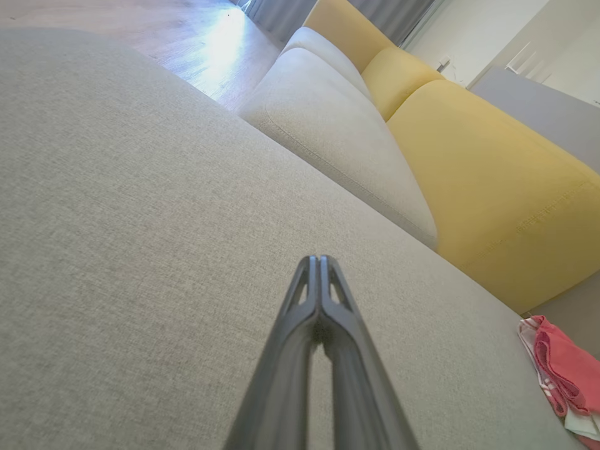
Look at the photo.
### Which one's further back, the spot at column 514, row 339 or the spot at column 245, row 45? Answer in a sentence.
Out of the spot at column 514, row 339 and the spot at column 245, row 45, the one further from the camera is the spot at column 245, row 45.

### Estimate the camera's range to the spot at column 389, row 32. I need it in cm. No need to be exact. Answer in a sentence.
From where the picture was taken, the spot at column 389, row 32 is about 323 centimeters away.

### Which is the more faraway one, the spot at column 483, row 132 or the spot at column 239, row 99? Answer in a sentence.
Between the spot at column 483, row 132 and the spot at column 239, row 99, the greater distance from the camera belongs to the spot at column 239, row 99.

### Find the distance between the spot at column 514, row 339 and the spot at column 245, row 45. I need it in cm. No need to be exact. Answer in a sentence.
The 3D distance between the spot at column 514, row 339 and the spot at column 245, row 45 comes to 251 centimeters.

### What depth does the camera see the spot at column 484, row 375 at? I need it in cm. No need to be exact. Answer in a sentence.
In camera coordinates, the spot at column 484, row 375 has a depth of 31 centimeters.

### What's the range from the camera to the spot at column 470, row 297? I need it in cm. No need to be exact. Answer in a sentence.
The spot at column 470, row 297 appears at a camera distance of 45 centimeters.

